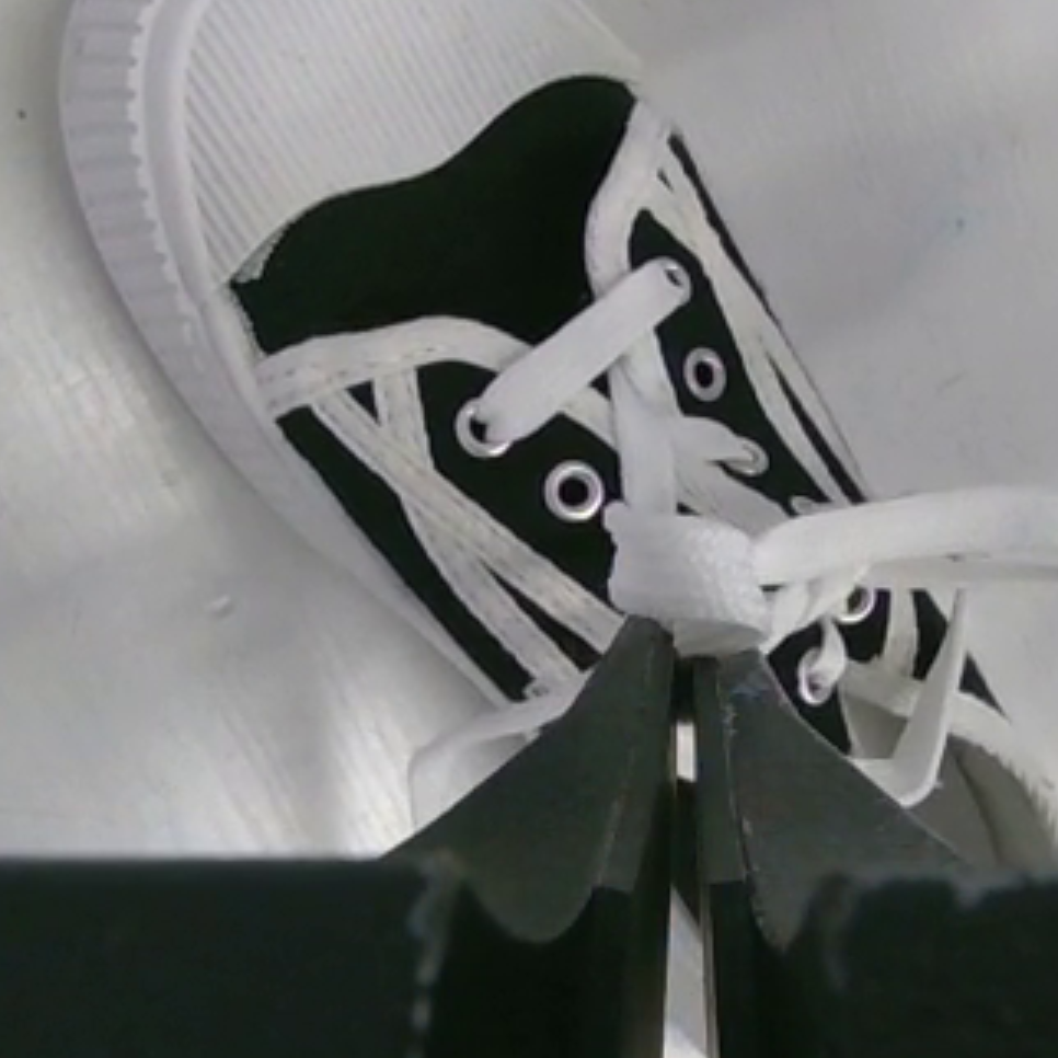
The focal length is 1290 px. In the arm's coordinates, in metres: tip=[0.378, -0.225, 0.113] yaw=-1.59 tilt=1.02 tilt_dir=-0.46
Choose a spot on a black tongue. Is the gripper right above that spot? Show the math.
Black tongue: at (474, 238)
Going straight down, the gripper lands at: (516, 608)
Offset right in the image ~ -0.001 m
Offset up in the image ~ 0.055 m
Image right, in the arm's axes = (cos(yaw), sin(yaw)) = (cos(-1.59), sin(-1.59)) = (-0.019, -1.000)
Image up, in the arm's axes = (-sin(yaw), cos(yaw)) = (1.000, -0.019)
Move = offset right * image right + offset up * image up = -0.001 * (-0.019, -1.000) + 0.055 * (1.000, -0.019) = (0.055, 0.000) m
Target = tip + move = (0.378, -0.225) + (0.055, 0.000) = (0.433, -0.225) m
Distance to move = sqrt(0.055**2 + 0.000**2) = 0.055 m
Lined up (within 0.02 m)? 0.055 >= 0.02, so no
